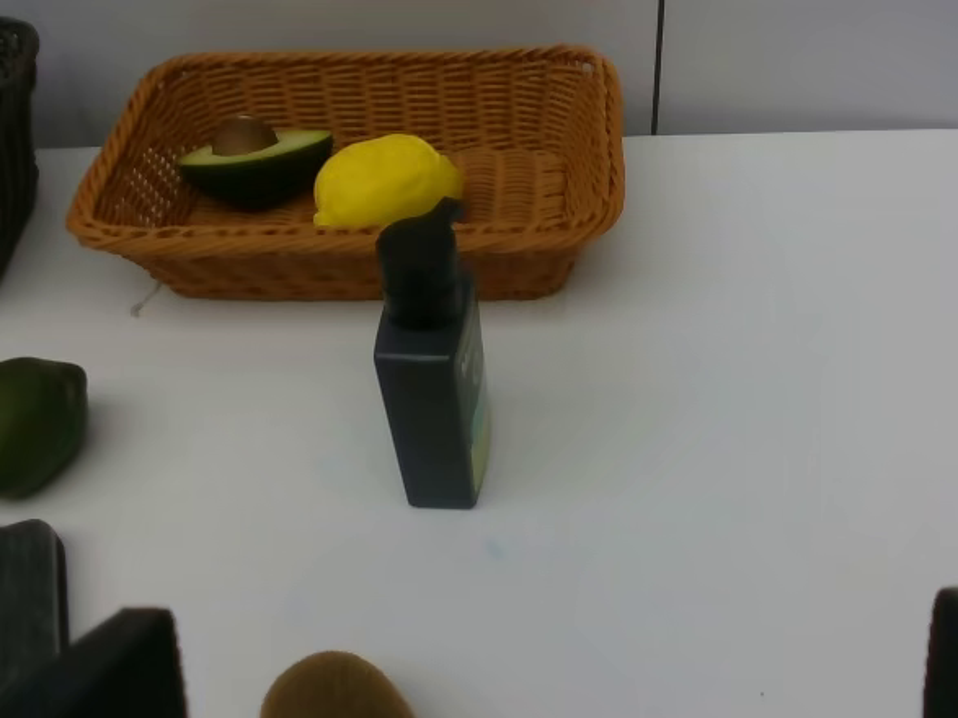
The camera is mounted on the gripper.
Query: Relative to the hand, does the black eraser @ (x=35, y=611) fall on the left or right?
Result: left
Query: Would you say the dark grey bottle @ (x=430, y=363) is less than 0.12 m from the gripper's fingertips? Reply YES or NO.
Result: NO
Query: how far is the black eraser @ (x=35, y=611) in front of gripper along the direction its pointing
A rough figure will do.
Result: 25 cm
